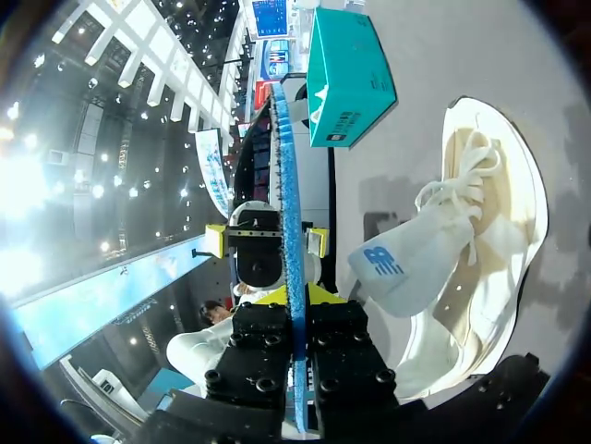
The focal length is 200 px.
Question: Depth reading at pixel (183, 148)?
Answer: around 5.73 metres

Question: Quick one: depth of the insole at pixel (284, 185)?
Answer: around 0.08 metres

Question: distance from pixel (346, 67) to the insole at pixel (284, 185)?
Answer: around 0.35 metres

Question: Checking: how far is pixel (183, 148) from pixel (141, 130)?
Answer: around 1.89 metres

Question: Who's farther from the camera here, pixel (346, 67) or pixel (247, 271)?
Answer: pixel (346, 67)

